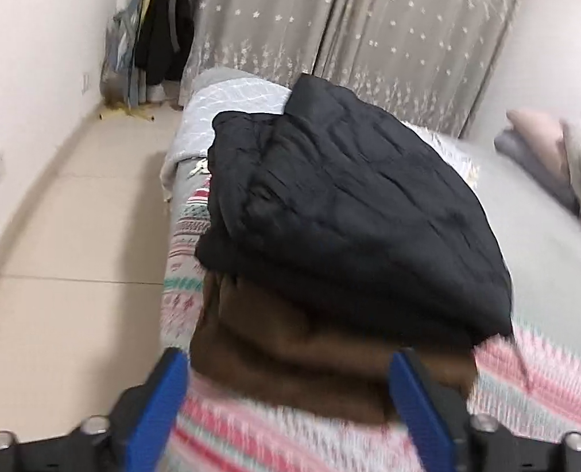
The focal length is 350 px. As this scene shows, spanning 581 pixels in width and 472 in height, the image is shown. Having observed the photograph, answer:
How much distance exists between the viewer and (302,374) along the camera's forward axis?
27.1 cm

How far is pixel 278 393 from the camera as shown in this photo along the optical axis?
26.4 cm

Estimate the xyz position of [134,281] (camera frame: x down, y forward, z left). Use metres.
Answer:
(0.128, 0.969, 0.462)

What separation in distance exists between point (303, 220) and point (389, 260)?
0.07 m

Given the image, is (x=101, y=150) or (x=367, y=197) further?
(x=101, y=150)

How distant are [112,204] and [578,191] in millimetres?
2068

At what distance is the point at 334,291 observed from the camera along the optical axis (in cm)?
27.2

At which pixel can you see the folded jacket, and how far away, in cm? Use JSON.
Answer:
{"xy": [353, 225], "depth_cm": 25.3}

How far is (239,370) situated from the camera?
259 millimetres

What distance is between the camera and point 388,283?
0.874 feet

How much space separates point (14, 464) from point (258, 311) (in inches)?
8.56

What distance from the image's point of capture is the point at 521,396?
1.197 feet

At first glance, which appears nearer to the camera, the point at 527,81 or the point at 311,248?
the point at 311,248

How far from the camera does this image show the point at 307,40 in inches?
86.56

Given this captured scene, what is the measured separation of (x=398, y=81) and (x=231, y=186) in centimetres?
273.4

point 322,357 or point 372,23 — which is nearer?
point 322,357

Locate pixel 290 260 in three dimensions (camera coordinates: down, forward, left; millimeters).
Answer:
(18, 258, 0)

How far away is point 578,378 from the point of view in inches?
16.39
